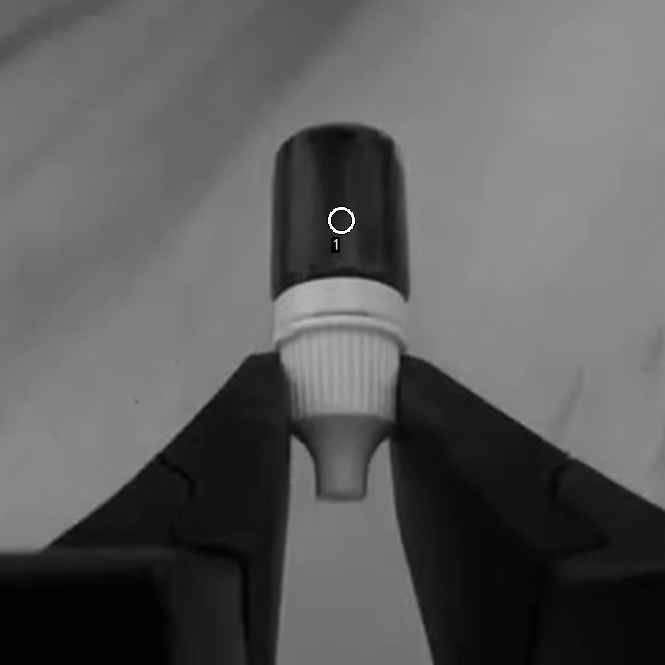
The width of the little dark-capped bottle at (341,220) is 0.017 m.
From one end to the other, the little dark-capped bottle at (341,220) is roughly 0.052 m.
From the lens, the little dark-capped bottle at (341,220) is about 0.111 m away.
